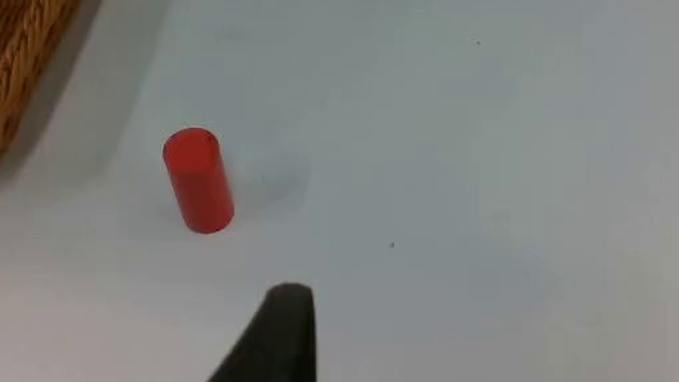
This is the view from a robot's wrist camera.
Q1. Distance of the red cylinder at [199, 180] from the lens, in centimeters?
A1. approximately 41 centimeters

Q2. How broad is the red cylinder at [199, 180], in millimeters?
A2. approximately 28 millimeters

